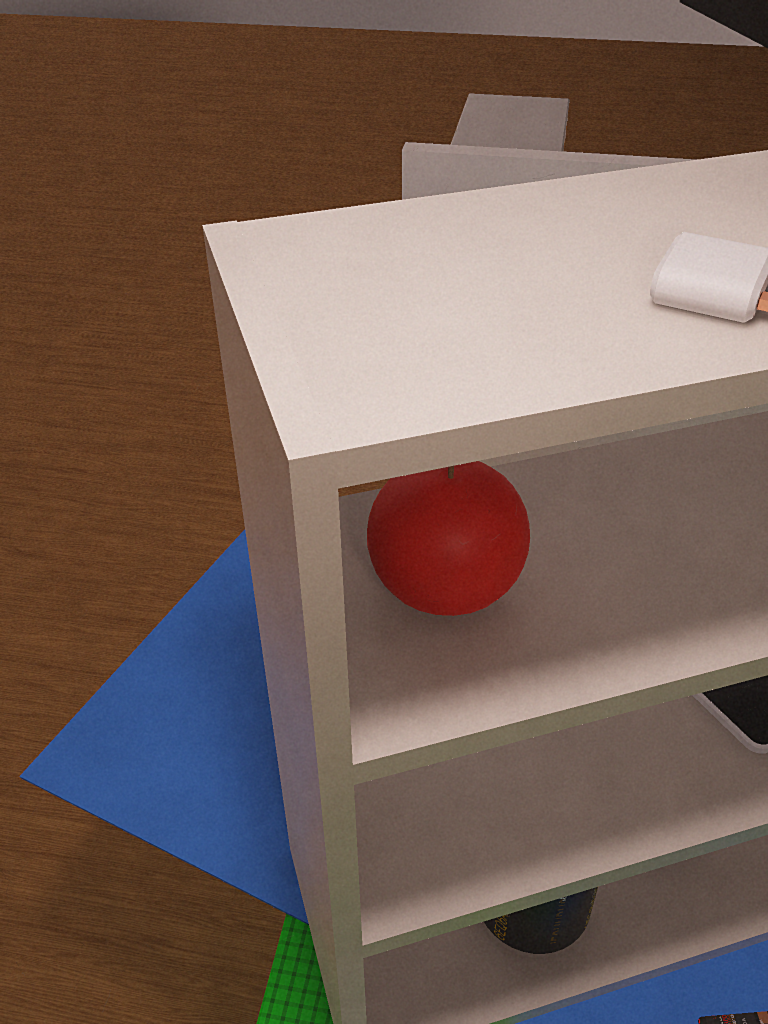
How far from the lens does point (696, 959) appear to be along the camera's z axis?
66.8cm

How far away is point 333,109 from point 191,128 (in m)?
0.558

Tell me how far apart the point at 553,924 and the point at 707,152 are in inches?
131.43

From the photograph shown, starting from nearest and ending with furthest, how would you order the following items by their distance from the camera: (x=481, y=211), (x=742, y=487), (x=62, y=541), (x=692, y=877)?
(x=481, y=211), (x=742, y=487), (x=692, y=877), (x=62, y=541)

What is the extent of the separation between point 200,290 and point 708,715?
232.8 cm

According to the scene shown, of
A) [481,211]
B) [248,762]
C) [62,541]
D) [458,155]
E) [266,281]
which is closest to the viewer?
[266,281]

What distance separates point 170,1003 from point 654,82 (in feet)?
12.726

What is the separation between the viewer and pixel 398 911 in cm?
52.1

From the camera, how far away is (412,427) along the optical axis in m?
0.301

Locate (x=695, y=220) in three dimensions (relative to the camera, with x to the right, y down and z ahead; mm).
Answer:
(131, -123, 409)

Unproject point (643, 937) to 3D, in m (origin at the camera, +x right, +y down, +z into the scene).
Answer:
(0.180, 0.295, 0.673)

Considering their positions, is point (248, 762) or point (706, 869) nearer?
point (706, 869)

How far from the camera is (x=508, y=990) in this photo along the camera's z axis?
647 millimetres

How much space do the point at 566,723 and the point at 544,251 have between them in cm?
20.2

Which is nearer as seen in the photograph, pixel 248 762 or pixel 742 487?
pixel 742 487

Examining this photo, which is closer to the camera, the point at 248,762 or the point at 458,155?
the point at 248,762

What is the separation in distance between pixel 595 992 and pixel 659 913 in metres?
0.074

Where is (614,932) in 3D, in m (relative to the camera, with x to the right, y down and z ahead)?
(0.160, 0.292, 0.676)

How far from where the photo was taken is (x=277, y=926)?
1.342m

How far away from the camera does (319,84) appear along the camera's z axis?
4.003 meters

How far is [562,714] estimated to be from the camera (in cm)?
42.2

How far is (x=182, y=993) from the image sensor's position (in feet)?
4.186

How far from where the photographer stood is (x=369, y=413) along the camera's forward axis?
30.7 cm
